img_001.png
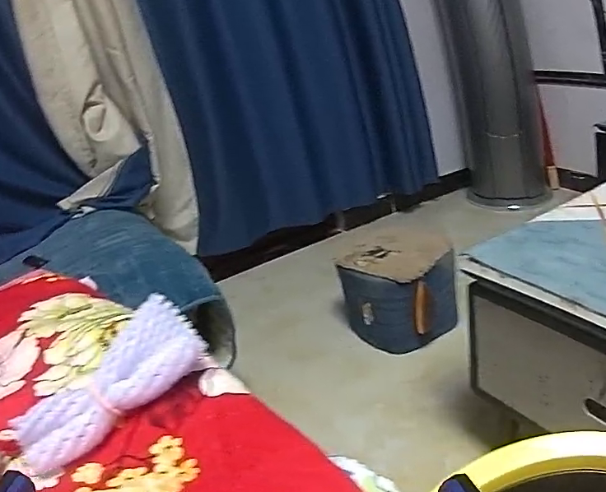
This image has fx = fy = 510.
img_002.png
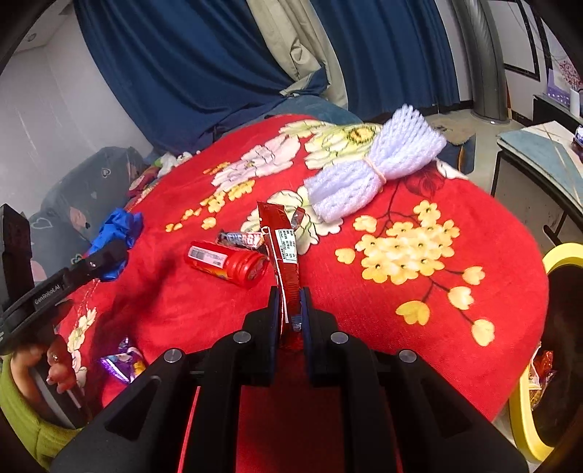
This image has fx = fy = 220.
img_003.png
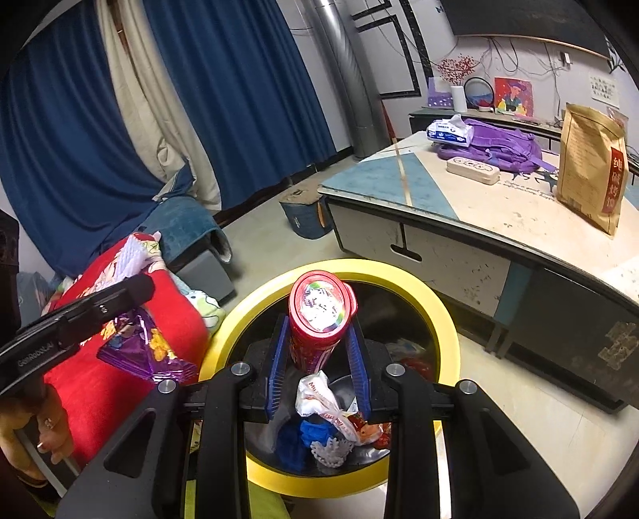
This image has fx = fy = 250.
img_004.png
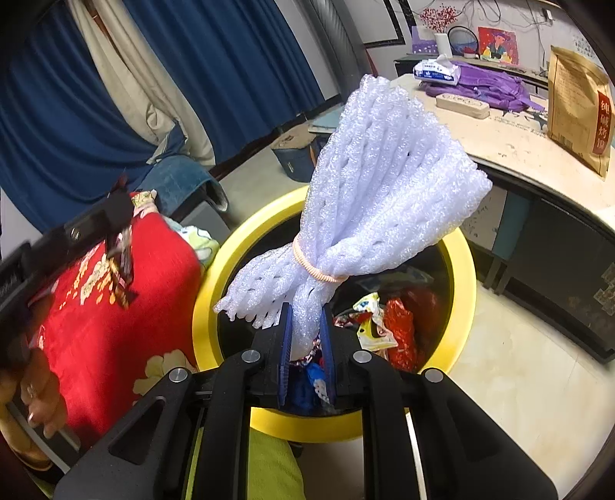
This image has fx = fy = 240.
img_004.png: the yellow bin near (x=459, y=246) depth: 0.16 metres
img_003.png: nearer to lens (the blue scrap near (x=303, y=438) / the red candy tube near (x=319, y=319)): The red candy tube
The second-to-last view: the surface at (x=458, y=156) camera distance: 0.62 metres
